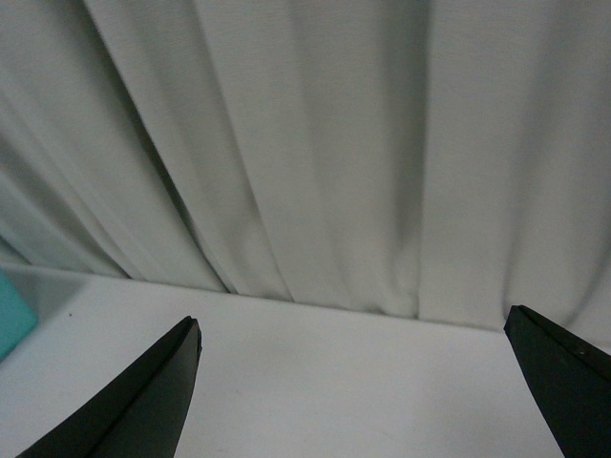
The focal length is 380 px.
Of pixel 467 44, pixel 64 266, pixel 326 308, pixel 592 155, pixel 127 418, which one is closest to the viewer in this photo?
pixel 127 418

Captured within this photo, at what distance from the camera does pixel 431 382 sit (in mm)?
349

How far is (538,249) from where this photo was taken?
283mm

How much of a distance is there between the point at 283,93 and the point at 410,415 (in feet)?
0.933

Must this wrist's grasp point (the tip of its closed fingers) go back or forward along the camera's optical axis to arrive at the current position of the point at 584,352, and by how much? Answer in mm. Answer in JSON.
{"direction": "back", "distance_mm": 25}

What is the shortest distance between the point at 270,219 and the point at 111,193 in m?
0.185

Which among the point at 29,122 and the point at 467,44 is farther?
the point at 29,122

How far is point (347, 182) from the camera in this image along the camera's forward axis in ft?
0.942

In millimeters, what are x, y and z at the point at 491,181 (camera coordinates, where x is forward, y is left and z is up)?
(239, -117, 33)

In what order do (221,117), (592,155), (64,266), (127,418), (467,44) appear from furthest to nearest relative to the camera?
(64,266) > (221,117) > (592,155) > (467,44) > (127,418)

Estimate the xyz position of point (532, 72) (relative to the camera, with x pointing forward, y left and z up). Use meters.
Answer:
(0.195, -0.117, 0.084)

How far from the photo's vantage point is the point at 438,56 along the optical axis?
0.643 ft

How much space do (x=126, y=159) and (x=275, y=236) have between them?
0.157 meters

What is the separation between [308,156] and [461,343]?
24.3cm

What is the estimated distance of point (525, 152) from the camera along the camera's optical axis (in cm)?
23.0

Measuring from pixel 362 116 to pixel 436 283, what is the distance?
167 millimetres

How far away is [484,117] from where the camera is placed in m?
0.211

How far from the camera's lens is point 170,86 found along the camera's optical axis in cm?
28.5

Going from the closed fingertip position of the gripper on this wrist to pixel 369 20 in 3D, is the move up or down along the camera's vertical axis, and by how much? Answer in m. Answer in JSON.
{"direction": "up", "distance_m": 0.142}

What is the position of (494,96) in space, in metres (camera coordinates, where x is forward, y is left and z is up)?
(0.202, -0.101, 0.073)

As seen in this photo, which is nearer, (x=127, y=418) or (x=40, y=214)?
(x=127, y=418)

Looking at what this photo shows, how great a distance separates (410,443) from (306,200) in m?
0.218

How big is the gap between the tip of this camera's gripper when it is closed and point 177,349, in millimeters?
40

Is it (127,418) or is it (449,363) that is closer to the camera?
(127,418)

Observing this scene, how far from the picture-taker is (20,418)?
41.1cm

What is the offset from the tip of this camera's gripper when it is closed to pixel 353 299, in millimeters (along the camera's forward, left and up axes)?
(303, -43, -47)

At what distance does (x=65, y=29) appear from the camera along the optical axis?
283 millimetres
